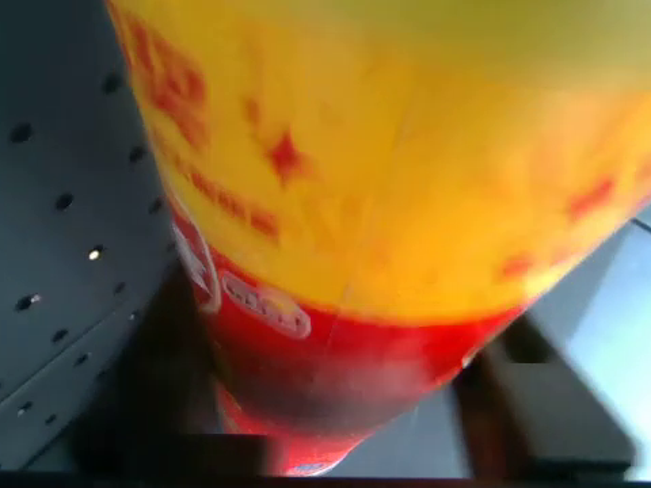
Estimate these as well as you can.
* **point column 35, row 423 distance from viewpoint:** 17.5 cm
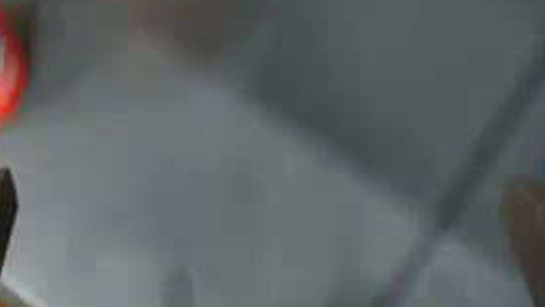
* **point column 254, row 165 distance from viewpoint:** 28.9 cm
